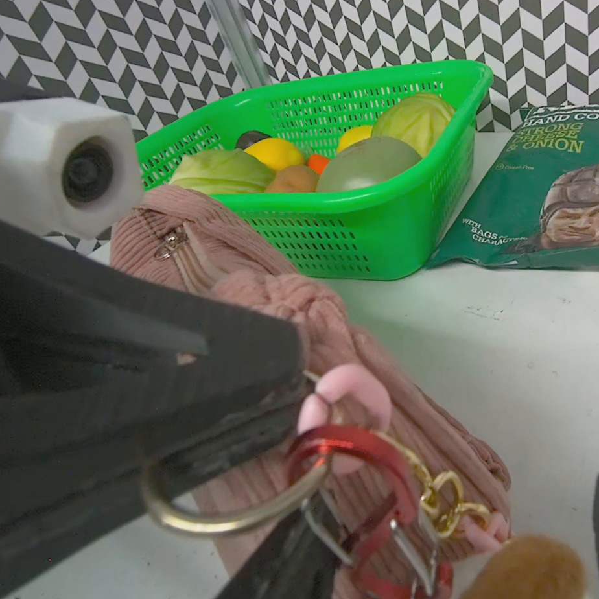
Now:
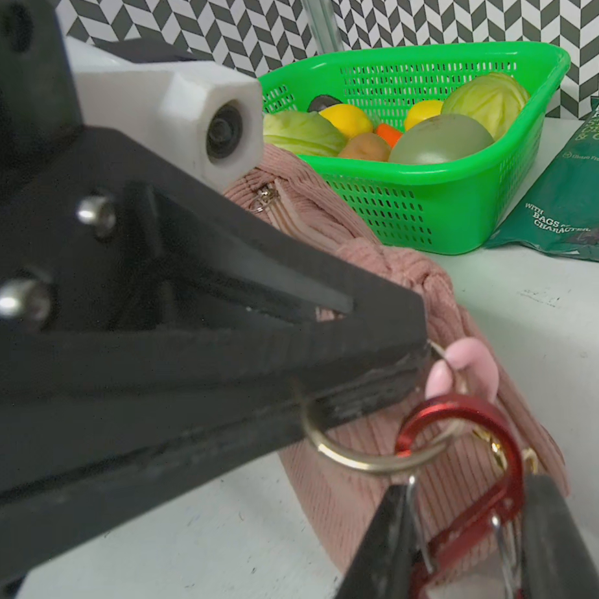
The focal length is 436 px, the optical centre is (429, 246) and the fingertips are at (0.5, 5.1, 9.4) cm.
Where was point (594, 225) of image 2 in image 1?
[531, 233]
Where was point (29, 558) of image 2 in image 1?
out of view
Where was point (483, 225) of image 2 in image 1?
[422, 246]
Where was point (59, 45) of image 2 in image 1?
out of view
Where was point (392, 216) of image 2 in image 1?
[325, 248]
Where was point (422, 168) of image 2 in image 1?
[349, 194]
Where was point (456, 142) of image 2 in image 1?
[382, 165]
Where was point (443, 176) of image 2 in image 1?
[370, 200]
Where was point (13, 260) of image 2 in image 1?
out of view
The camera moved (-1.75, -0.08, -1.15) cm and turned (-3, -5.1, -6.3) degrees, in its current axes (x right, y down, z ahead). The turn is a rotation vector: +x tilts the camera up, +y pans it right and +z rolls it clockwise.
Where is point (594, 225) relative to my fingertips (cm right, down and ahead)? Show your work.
Match in image 1: (531, 233)
Lens distortion: small
Without the rotation = (531, 233) rotated by (3, 5.1, 6.3) degrees = (575, 223)
Shift in x = 575 - 594 = -19 px
Pixels from centre = 575 - 429 = 146 px
Depth = (focal length × move right - pixels from centre × move ahead) / shift = (436 × (-1.75) - 146 × (-1.15)) / (-19) = (-763 - (-167.9)) / (-19) = -595.1 / (-19) = 31.3 cm
Right of the camera = (x - centre x) × depth / focal length = (594 - 429) × 31.3 / 436 = 11.8 cm
Down from the camera = (y - centre y) × depth / focal length = (225 - 246) × 31.3 / 436 = -1.5 cm
From the fingertips = (right, down, depth) - fingertips = (11.8, -1.5, 31.3) - (0.5, 5.1, 9.4) = (11.3, -6.6, 21.9) cm
Would the fingertips close on that exact spot? no
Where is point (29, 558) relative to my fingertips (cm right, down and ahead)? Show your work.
Match in image 1: out of view, so can't triangulate
Depth ≈ 7.6 cm
Right of the camera ≈ -7.1 cm
Down from the camera ≈ 5.1 cm
From the fingertips = (right, down, depth) - fingertips = (-7.1, 5.1, 7.6) - (0.5, 5.1, 9.4) = (-7.6, 0.0, -1.8) cm
Would the fingertips close on that exact spot? no
